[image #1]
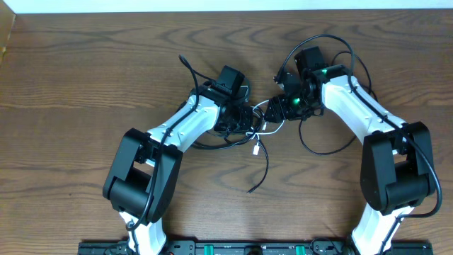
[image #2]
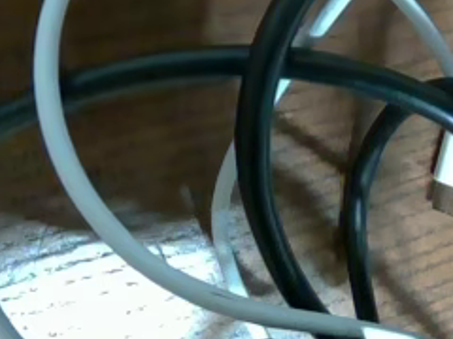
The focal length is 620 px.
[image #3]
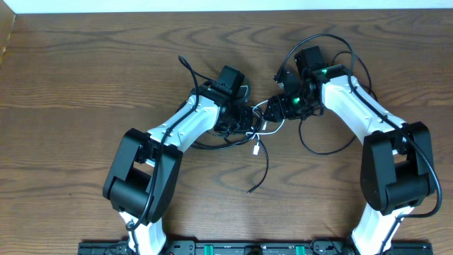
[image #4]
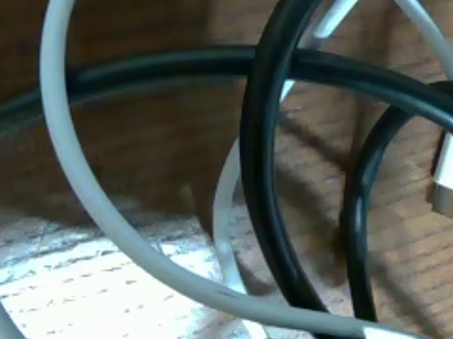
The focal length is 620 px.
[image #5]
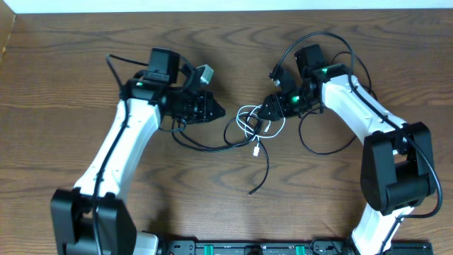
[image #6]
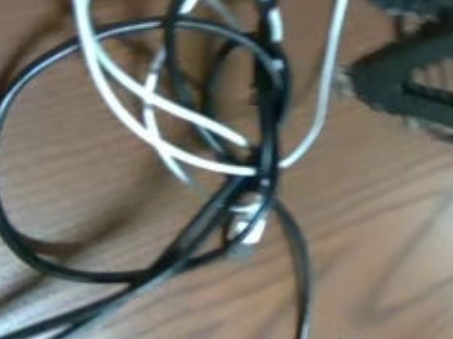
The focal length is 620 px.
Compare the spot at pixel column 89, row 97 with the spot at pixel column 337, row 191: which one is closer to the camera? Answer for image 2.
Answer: spot at pixel column 89, row 97
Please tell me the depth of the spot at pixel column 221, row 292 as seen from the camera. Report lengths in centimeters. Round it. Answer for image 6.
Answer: 29
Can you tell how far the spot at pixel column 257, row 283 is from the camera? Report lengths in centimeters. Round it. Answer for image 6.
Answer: 30
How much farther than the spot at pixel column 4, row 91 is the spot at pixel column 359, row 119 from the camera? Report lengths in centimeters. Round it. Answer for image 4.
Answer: 2
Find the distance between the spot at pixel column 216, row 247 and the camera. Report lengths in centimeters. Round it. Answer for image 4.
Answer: 12
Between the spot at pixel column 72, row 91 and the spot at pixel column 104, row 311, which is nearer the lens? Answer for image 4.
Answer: spot at pixel column 72, row 91
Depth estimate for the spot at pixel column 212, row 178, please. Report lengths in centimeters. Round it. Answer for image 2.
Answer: 12
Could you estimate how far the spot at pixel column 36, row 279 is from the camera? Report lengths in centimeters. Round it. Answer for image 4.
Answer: 11
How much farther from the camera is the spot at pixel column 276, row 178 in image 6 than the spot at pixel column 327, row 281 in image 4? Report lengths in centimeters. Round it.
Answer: 14
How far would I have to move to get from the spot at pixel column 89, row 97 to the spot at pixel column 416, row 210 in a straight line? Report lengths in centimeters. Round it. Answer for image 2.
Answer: 8
